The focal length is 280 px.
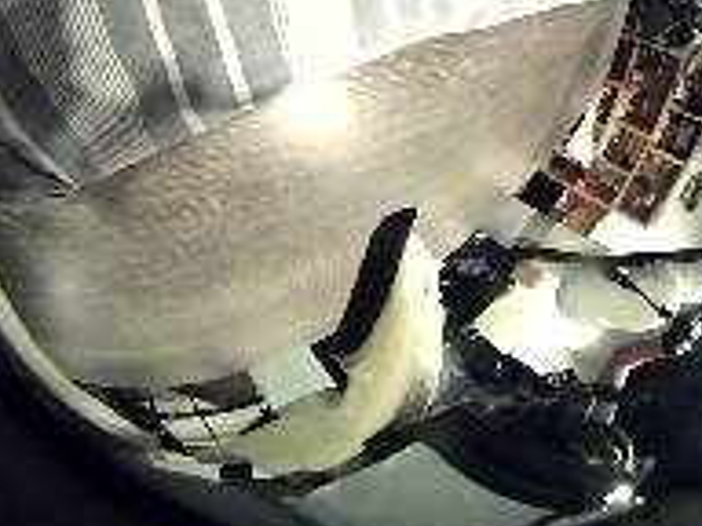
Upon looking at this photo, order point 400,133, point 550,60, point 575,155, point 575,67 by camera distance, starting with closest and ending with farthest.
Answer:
1. point 400,133
2. point 550,60
3. point 575,67
4. point 575,155

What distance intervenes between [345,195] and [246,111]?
0.08 metres

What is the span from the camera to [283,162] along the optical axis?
114mm

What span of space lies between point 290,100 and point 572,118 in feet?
1.90

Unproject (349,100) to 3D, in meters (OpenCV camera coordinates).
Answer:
(-0.003, -0.064, 0.103)

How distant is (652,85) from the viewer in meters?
1.08

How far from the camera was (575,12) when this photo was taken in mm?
148

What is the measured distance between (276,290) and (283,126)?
12.0cm

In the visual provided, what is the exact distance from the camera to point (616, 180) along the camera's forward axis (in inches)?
75.61

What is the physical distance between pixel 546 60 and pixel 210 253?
0.31 metres

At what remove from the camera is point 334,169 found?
0.438ft

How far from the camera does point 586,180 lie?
2090 millimetres

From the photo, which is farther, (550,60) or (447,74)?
(550,60)

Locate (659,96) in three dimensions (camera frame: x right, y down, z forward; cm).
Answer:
(232.5, -74.4, 109.7)

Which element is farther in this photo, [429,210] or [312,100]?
[429,210]

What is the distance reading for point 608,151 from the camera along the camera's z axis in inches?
67.11

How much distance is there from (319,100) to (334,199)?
61 mm

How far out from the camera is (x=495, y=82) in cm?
15.1

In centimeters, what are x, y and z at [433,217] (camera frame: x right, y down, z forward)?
(7.1, -3.7, 25.0)

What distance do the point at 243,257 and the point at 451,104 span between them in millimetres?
146

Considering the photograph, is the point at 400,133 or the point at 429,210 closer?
the point at 400,133

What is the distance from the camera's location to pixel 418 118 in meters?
0.14

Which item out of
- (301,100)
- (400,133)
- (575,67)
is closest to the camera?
(301,100)
